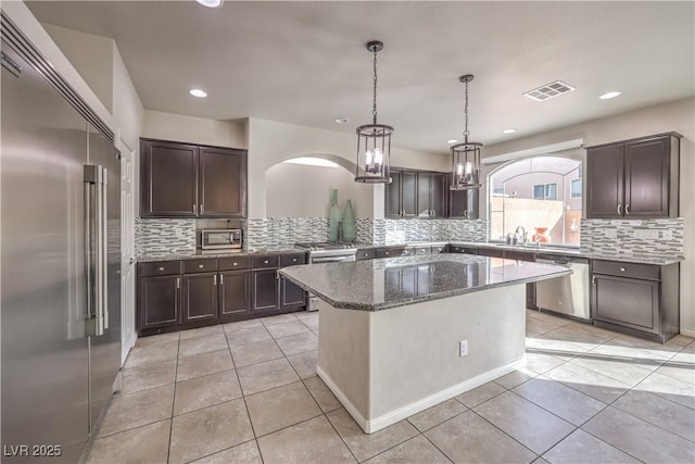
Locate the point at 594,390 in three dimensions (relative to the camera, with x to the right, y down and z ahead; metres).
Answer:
(1.92, 1.23, 2.42)

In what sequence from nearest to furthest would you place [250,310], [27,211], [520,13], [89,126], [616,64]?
[27,211] < [89,126] < [520,13] < [616,64] < [250,310]

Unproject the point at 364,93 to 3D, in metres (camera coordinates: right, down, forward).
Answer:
(0.18, -1.50, 3.39)

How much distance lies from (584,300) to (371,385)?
3.48 m

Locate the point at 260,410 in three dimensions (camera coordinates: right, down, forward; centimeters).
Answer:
(-62, 125, 219)

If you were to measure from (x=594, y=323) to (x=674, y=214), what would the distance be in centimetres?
151

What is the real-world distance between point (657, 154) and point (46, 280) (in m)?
5.25

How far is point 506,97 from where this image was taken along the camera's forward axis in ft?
11.3

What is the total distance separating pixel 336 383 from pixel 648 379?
2.60m

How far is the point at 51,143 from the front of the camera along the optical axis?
1.26 meters

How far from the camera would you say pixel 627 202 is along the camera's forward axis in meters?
3.72

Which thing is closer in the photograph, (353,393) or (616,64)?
(353,393)

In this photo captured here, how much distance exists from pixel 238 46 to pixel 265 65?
1.11 ft

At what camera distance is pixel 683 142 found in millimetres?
3484

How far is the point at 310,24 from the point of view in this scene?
2199 millimetres

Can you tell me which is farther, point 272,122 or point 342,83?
point 272,122

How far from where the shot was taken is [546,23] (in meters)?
2.15

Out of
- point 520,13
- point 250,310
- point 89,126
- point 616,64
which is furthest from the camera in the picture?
point 250,310

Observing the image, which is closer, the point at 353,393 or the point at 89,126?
the point at 89,126

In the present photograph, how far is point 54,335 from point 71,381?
32 cm

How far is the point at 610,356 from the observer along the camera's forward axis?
9.89 feet

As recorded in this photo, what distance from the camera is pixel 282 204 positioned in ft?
17.0

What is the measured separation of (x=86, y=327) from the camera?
5.13ft
